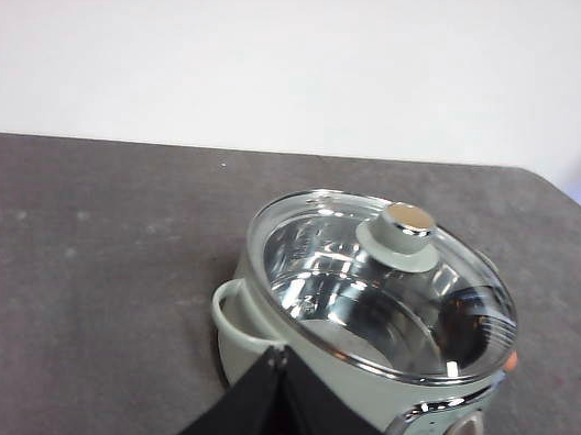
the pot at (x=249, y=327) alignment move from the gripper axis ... 2 cm left, 11 cm down
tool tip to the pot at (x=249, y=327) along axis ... 22 cm
